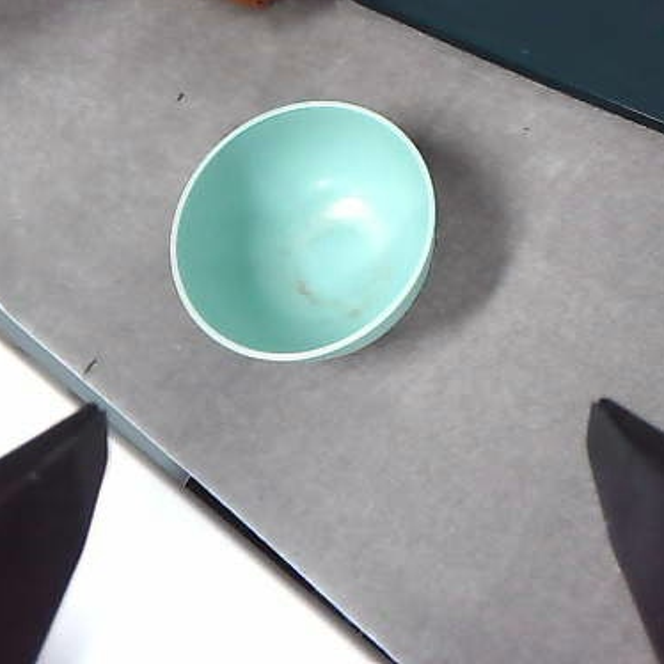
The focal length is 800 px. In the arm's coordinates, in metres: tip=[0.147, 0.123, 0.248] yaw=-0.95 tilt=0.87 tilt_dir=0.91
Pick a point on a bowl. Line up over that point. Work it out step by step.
Bowl: pixel (302, 229)
Going straight down, the gripper lands at: (532, 551)
Error right in the picture ≈ -0.097 m
Error up in the picture ≈ 0.149 m
Picture right, in the arm's axes = (cos(yaw), sin(yaw)) = (cos(-0.95), sin(-0.95)) = (0.582, -0.813)
Picture up, in the arm's axes = (-sin(yaw), cos(yaw)) = (0.813, 0.582)
Move = error right × picture right + error up × picture up = -0.097 × (0.582, -0.813) + 0.149 × (0.813, 0.582) = (0.065, 0.166) m
Target = tip + move = (0.147, 0.123) + (0.065, 0.166) = (0.212, 0.289) m
Distance to move = √(0.065² + 0.166²) = 0.178 m
Lined up before moving (within 0.02 m)? 0.178 ≥ 0.02, so no
